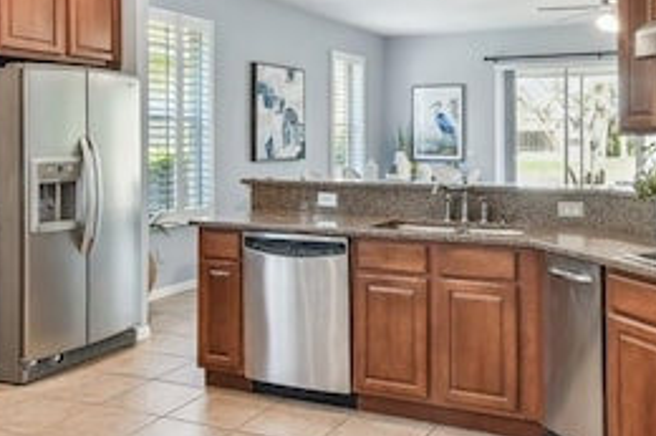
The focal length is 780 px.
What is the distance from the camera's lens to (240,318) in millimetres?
4128

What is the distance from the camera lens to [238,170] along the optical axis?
23.4ft

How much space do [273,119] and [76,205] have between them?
11.0ft

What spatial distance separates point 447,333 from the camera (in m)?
3.59

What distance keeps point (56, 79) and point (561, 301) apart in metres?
2.89

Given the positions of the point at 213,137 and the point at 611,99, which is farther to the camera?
the point at 611,99

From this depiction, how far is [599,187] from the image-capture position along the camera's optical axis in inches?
145

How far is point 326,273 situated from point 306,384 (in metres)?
0.58

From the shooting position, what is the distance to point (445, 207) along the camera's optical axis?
4.13 m

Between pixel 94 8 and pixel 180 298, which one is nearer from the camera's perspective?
pixel 94 8

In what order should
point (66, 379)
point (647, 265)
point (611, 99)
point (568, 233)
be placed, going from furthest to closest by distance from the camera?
1. point (611, 99)
2. point (66, 379)
3. point (568, 233)
4. point (647, 265)

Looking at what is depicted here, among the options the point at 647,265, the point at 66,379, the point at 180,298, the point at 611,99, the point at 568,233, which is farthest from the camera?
the point at 611,99

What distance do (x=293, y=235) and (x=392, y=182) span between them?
762 mm

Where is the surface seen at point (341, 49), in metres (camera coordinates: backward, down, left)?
(-9.03, -2.01, -0.17)

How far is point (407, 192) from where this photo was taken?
4.26 meters

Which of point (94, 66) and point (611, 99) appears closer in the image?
point (94, 66)

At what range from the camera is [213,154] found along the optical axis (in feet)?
22.0

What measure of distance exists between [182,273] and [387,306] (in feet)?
10.9

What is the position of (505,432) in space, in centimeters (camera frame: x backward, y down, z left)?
(-356, 94, -79)

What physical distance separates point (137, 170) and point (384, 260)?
1966 mm

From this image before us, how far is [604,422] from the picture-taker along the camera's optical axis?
2.98 metres

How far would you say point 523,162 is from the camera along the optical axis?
31.7 feet

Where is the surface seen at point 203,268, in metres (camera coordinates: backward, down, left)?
(-4.22, 0.25, 0.66)
